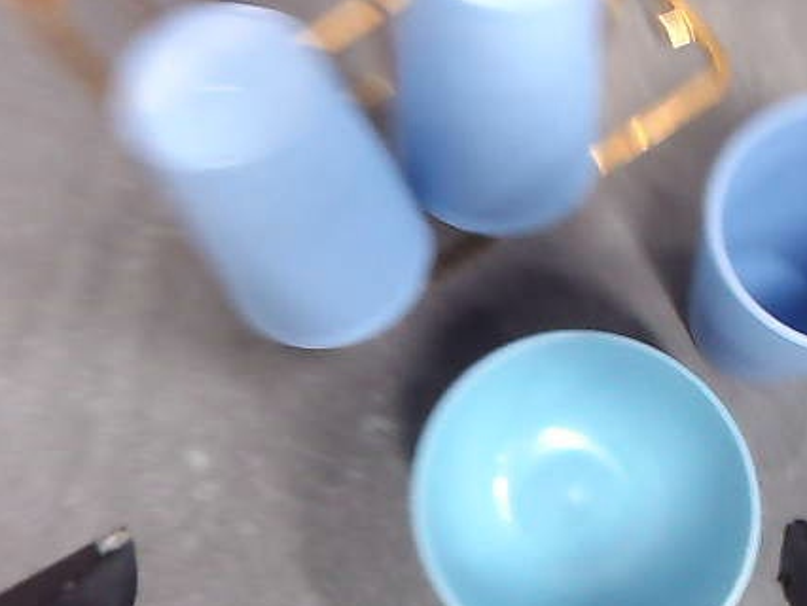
Question: Does the bowl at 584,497 lie on the left-hand or right-hand side of the gripper?
Answer: Confirmed: right.

Question: Does the cup at 298,207 lie on the left-hand or right-hand side of the gripper?
Answer: Confirmed: left.

Question: how far forward along the gripper's pointing direction is the cup at 298,207 relative to the finger tips
Answer: About 159 mm along the axis.

Question: From the tips of the fingers, how far forward along the approach axis is the bowl?
Answer: 198 mm more.

